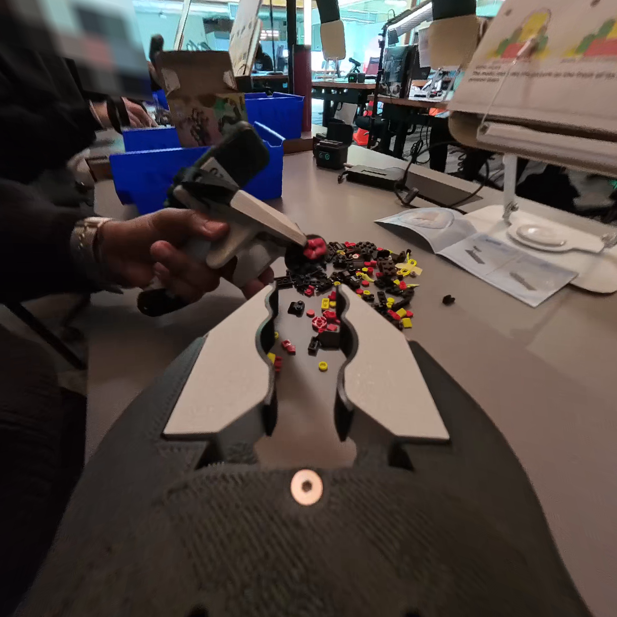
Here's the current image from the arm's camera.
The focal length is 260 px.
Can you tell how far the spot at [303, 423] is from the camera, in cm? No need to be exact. 20 centimeters, roughly.
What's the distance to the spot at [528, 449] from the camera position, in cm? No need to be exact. 19 centimeters, roughly.
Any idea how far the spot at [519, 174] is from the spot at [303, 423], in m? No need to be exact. roughly 2.27 meters
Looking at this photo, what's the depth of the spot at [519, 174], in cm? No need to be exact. That's 170 centimeters.
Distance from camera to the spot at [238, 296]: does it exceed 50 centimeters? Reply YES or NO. NO
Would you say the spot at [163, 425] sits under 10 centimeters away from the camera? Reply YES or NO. YES
